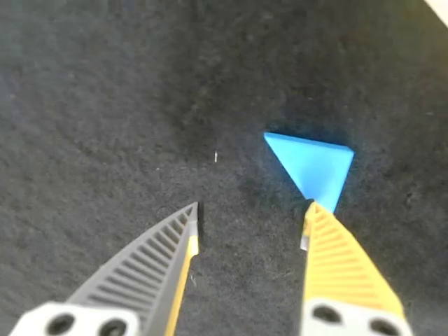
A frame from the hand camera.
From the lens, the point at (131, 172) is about 14.5 centimeters away.
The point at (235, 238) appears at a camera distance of 15.0 centimeters.
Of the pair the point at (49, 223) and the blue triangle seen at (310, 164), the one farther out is the point at (49, 223).
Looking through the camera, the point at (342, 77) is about 11.9 centimeters away.
